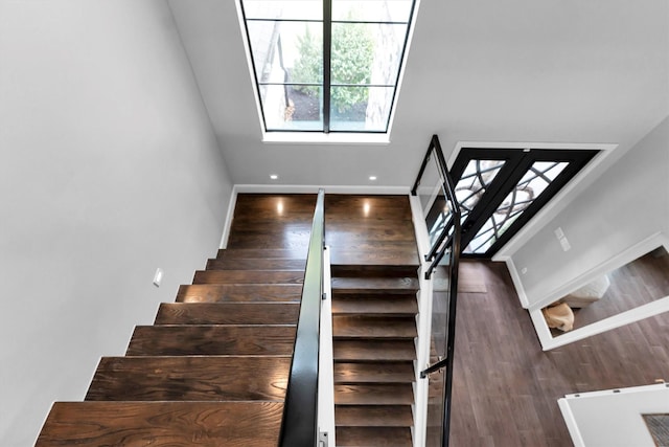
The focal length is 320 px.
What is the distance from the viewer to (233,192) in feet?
13.5

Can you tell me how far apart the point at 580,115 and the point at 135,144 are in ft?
12.0

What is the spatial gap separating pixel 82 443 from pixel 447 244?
243 cm

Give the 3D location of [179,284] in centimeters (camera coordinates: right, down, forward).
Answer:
(-121, 47, 253)

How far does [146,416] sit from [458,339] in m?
3.78

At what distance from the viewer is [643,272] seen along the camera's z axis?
3061 millimetres

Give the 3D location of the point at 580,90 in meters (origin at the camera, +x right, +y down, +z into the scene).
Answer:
(2.10, -1.13, 2.77)

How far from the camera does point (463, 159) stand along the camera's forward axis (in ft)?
11.8

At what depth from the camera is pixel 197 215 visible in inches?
114

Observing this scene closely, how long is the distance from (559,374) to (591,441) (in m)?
0.71

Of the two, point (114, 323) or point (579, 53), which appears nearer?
point (114, 323)

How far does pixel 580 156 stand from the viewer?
11.6 ft

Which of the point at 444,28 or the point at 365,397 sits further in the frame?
the point at 365,397

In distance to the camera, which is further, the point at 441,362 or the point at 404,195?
the point at 404,195

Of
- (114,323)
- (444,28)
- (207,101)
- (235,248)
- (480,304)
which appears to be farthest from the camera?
(480,304)

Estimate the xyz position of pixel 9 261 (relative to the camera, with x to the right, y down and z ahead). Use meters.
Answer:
(-1.14, 0.13, 1.14)

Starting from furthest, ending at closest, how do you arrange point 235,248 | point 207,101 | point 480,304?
point 480,304, point 235,248, point 207,101

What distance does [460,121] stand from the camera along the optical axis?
3.11 meters

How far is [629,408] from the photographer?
2953mm

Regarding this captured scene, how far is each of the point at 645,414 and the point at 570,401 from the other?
818 millimetres

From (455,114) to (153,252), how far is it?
277 cm

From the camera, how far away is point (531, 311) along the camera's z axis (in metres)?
4.37

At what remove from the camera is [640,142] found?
323 centimetres
